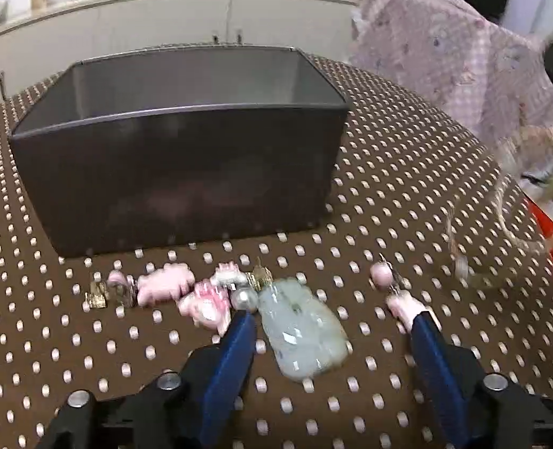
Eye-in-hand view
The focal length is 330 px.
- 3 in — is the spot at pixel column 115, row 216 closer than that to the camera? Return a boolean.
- false
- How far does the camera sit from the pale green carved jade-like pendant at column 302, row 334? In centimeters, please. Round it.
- Somewhere near 12 cm.
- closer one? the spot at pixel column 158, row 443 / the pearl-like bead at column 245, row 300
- The spot at pixel column 158, row 443, it seems.
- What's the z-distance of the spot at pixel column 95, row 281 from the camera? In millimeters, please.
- Roughly 131 mm.
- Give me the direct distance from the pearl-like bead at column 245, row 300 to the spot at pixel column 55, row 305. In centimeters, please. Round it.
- Looks like 9 cm.
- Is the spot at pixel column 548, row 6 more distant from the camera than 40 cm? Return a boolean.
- true
